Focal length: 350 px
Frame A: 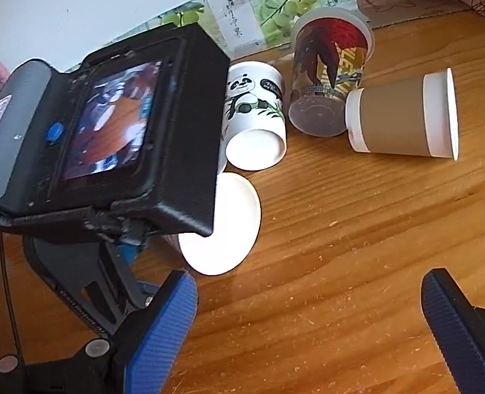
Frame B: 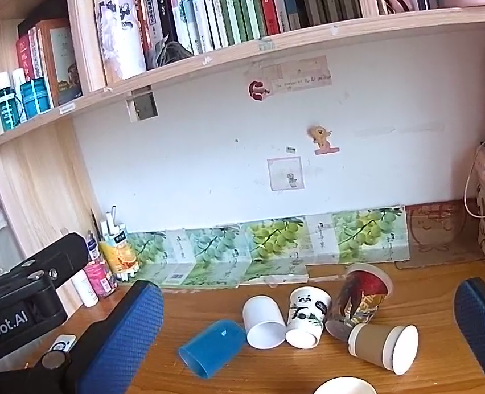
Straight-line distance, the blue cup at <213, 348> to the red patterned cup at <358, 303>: 239mm.
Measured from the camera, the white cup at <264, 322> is 540mm away.
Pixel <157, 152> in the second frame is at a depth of 827mm.
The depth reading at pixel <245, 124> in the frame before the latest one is 288mm.
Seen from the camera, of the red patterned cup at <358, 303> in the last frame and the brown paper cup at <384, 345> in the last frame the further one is the red patterned cup.
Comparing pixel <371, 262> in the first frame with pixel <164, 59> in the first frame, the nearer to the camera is pixel <164, 59> in the first frame.
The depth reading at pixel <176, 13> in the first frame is 475mm.
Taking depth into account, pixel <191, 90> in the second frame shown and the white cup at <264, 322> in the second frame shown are 496mm apart.
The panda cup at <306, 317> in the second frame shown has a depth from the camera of 524mm.
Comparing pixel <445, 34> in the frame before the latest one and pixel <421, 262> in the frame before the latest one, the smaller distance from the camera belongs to pixel <421, 262> in the frame before the latest one.
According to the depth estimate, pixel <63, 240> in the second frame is 164mm from the camera.
